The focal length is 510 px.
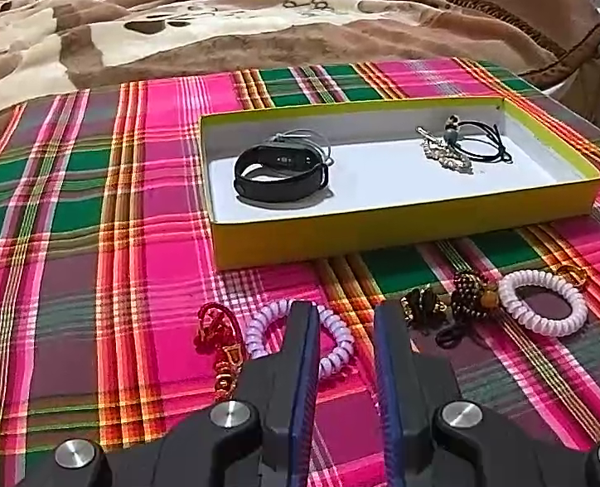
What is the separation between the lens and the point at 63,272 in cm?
28.9

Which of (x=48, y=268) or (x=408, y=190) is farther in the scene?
(x=408, y=190)

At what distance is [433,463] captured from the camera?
75 millimetres

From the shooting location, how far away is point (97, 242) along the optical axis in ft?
1.031

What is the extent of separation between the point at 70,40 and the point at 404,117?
687mm

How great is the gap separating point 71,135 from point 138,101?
0.286ft

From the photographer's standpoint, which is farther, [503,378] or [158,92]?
[158,92]

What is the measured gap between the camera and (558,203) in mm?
325

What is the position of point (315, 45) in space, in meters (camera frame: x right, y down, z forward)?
(0.022, -0.333, 0.817)

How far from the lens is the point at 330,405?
22.6 centimetres

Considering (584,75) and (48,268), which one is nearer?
(48,268)

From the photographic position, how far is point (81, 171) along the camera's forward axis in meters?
0.383

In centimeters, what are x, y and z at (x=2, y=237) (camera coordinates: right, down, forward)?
(-20.7, 0.1, 31.2)

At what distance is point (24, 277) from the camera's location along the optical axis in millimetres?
283

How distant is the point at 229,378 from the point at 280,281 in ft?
0.250

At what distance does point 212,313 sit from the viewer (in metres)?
0.257

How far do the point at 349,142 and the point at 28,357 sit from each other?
0.982 feet

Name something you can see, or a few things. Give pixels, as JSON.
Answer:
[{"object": "lilac coil band", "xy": [335, 354]}]
